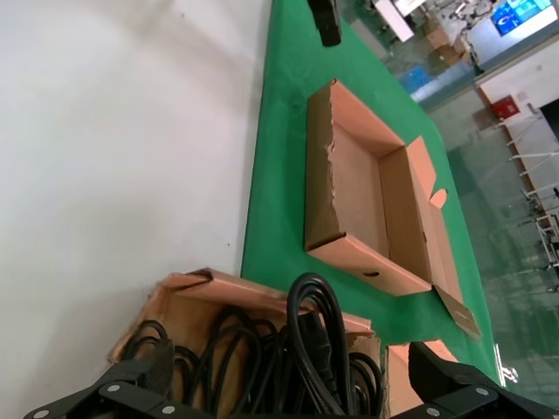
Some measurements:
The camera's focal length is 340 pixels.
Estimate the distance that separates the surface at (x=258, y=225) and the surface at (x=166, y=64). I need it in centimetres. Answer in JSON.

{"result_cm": 18.6}

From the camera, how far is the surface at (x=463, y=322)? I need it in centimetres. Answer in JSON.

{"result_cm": 57.7}

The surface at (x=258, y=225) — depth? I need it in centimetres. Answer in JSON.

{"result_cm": 33.7}

